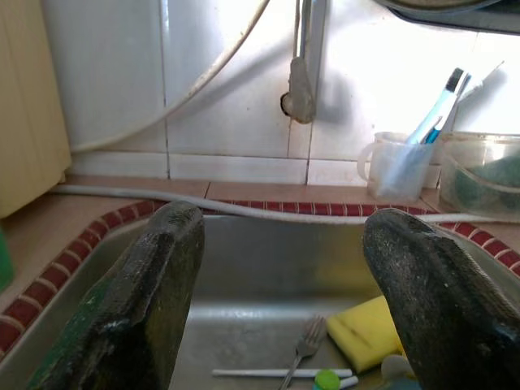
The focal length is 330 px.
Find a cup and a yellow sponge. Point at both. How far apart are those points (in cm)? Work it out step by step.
Cup: pixel (400, 164), depth ≈ 38.7 cm
Yellow sponge: pixel (363, 332), depth ≈ 37.6 cm
Gap in the image plane ≈ 20.2 cm
Depth gap = 38.7 - 37.6 = 1.1 cm
Distance = sqrt(gap in the image plane^2 + depth gap^2) = sqrt(20.2^2 + 1.1^2) = 20.2 cm
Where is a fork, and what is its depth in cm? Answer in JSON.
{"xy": [309, 341], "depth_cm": 39.7}
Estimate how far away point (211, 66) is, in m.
0.366
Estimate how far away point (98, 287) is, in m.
0.063
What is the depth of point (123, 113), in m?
0.412
